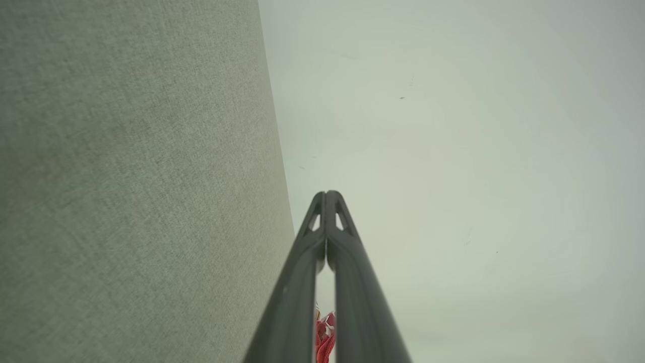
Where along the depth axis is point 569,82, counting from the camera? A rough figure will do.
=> 41 cm, roughly.
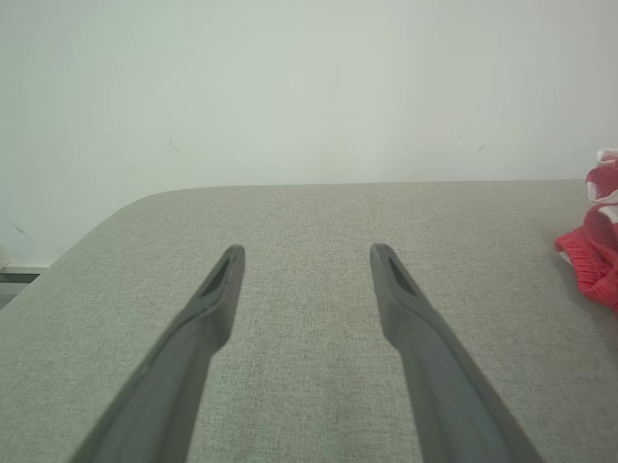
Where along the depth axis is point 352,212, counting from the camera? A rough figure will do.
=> 37 cm, roughly.
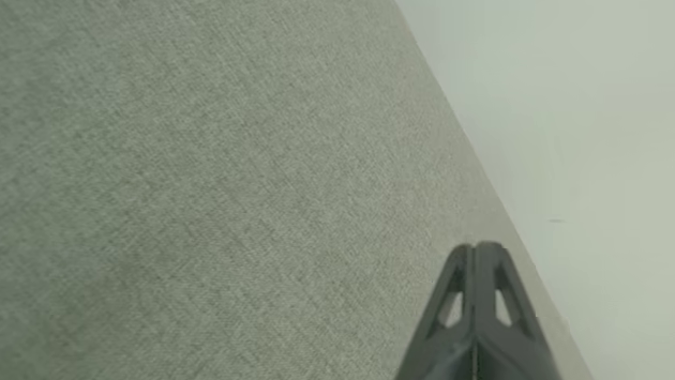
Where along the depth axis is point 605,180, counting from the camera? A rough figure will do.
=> 60 cm, roughly.
